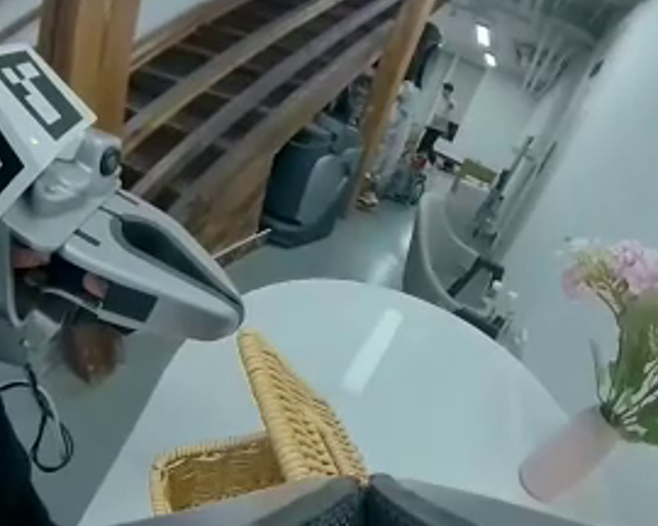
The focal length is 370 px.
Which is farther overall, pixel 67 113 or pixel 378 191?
pixel 378 191

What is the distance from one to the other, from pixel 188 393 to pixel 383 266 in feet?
7.081

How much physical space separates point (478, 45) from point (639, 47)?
2.321 metres

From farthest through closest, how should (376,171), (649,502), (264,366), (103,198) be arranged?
(376,171), (649,502), (103,198), (264,366)

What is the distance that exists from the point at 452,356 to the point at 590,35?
13.384 ft

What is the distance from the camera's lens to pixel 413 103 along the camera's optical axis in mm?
2980

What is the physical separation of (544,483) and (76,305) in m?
0.449

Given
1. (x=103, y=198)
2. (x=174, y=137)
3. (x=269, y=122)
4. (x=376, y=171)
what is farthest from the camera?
(x=376, y=171)

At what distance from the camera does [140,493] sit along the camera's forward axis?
241mm

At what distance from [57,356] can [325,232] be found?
170.6 centimetres

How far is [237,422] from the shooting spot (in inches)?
12.97

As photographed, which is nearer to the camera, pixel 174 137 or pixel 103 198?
pixel 103 198

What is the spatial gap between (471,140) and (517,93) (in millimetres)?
689

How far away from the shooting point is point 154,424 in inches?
11.68

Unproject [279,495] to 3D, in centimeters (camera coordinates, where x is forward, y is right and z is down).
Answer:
(8.8, -1.5, 6.2)

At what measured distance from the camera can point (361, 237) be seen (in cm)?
267.1

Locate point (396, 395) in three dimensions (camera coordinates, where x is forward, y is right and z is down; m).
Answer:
(0.419, 0.079, 0.160)

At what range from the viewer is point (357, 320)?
1.713 feet

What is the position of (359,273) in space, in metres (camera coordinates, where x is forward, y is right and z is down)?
(2.263, 0.187, 0.067)

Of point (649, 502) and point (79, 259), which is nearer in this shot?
point (79, 259)

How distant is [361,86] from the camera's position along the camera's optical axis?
8.306 feet

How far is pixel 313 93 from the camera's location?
5.945 feet

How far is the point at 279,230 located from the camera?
6.894 ft
